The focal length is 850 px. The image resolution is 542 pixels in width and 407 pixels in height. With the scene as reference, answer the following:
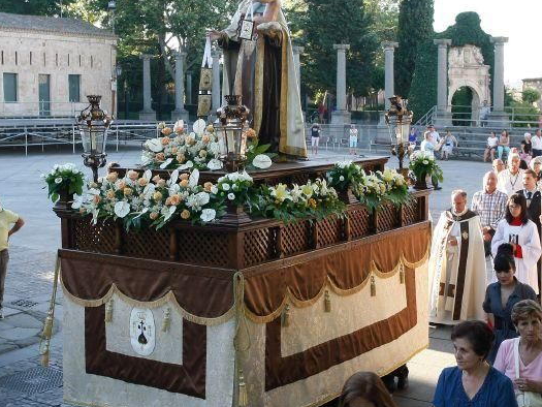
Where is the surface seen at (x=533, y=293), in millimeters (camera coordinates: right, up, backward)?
(2093, -721, -6797)

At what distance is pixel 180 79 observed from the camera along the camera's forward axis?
53653mm

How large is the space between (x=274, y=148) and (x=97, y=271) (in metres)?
2.07

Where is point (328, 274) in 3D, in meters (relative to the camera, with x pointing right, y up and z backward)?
(0.49, -0.60, -7.28)

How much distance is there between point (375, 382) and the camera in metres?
4.18

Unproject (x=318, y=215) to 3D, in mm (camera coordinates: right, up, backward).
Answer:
(390, -97, -7016)

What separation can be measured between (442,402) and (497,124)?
40125mm

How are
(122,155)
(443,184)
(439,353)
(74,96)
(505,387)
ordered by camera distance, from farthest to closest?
(74,96) → (122,155) → (443,184) → (439,353) → (505,387)

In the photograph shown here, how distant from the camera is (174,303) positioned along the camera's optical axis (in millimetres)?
6521

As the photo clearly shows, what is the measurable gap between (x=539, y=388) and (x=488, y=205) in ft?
21.6

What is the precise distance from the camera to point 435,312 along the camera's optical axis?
11.0 m

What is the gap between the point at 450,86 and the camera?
51.4 m

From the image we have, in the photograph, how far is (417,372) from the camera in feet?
30.1

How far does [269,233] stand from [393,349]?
7.76 feet

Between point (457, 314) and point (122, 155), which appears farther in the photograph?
point (122, 155)

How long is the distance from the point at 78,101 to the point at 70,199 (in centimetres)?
4927

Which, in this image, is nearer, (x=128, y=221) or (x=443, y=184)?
(x=128, y=221)

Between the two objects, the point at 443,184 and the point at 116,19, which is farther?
the point at 116,19

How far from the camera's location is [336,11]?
181 ft

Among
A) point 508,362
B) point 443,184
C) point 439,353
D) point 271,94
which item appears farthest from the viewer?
point 443,184

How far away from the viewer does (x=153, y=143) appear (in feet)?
24.9

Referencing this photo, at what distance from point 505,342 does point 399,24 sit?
51401mm

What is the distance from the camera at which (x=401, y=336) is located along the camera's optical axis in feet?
27.8
